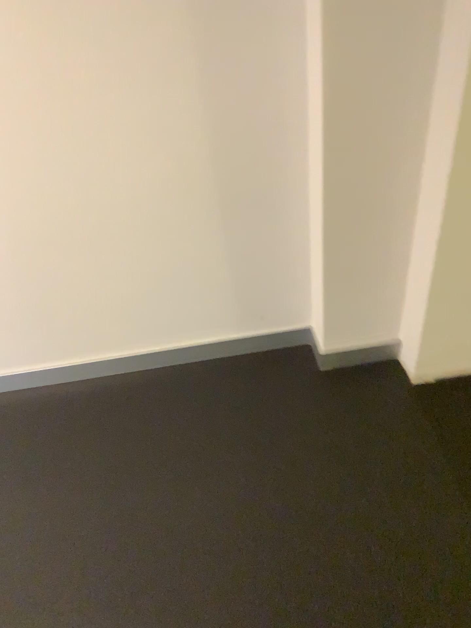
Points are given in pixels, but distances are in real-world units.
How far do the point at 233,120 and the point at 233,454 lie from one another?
922 millimetres

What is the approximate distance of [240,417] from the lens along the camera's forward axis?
64.0 inches

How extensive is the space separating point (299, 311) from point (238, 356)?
0.87 ft

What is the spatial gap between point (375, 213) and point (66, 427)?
1148mm

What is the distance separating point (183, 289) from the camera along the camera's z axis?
161 cm

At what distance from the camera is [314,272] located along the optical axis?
5.18 ft

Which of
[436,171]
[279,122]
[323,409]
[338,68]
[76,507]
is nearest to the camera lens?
[338,68]

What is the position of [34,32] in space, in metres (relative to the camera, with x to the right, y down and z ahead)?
(-0.43, -0.59, 1.10)

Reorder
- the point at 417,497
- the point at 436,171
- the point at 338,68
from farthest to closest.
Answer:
the point at 417,497 > the point at 436,171 > the point at 338,68

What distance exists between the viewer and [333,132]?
3.89 feet

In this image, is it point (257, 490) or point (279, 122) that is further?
point (257, 490)

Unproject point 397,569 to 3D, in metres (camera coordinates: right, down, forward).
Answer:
(0.39, 0.62, 1.25)

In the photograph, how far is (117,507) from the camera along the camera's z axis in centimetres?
145

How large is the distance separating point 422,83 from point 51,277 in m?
1.10

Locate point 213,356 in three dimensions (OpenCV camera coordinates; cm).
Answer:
(-8, 15, 180)

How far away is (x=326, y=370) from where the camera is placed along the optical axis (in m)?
1.72

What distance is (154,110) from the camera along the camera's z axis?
1234mm

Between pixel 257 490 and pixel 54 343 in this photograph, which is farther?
pixel 54 343

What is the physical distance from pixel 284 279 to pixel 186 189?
1.43 ft

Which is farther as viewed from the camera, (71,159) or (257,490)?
(257,490)

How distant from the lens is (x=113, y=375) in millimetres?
1805

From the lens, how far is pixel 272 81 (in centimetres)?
121

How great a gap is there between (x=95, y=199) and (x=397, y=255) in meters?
0.83
